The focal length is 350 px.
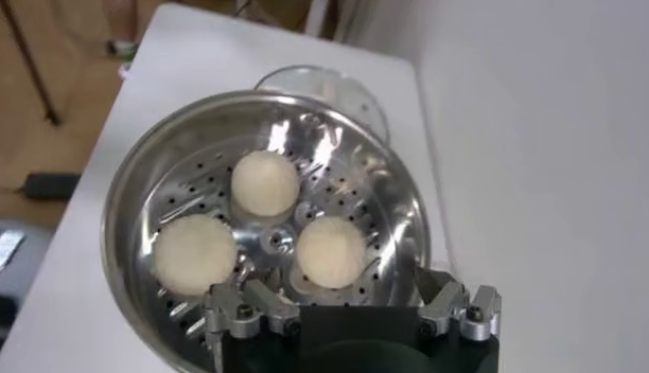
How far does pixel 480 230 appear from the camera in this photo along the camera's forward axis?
1.723 ft

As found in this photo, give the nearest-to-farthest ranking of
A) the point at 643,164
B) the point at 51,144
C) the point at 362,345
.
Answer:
the point at 362,345 < the point at 643,164 < the point at 51,144

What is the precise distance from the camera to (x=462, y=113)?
24.76 inches

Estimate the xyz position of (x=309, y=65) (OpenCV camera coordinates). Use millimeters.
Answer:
(-32, -257, 750)

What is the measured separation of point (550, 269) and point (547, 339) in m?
0.077

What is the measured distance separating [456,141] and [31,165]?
1.420 meters

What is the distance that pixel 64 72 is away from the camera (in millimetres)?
1490

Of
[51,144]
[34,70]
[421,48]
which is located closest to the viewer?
[421,48]

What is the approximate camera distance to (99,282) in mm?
449

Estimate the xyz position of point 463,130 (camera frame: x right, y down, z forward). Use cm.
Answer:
(24.6, -9.8, 61.6)

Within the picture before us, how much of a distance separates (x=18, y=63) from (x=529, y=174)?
1885 mm

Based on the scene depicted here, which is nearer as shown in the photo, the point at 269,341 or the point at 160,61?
the point at 269,341

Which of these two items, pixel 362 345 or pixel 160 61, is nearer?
pixel 362 345

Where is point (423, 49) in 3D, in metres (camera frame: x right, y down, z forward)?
(0.232, -0.320, 0.820)

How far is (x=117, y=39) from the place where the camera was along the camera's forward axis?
1.556 m

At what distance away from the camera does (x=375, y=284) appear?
38.1 cm

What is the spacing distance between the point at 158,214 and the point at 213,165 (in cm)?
8.3

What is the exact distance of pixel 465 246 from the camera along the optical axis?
0.558 meters

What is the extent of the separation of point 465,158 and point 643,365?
1.219ft

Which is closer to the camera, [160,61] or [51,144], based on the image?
[160,61]

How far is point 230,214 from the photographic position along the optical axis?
1.263 feet

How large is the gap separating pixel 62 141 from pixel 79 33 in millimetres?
608

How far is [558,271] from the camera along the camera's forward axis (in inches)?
14.94
